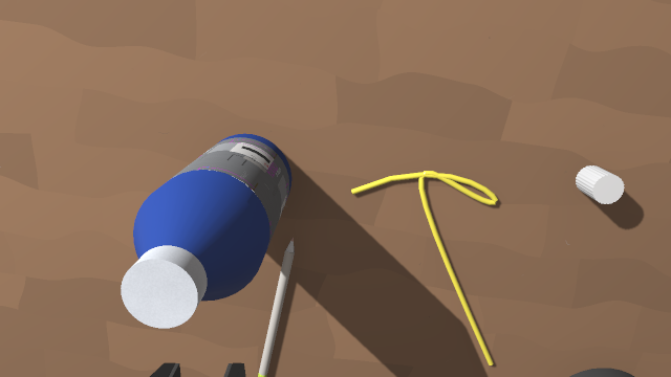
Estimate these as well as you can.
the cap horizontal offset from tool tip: 213 mm right.
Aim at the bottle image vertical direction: Up.
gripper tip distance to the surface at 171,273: 49 mm.
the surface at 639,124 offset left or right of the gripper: 247 mm right.
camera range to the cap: 323 mm.
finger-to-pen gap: 227 mm.
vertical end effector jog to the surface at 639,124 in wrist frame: 51 mm up.
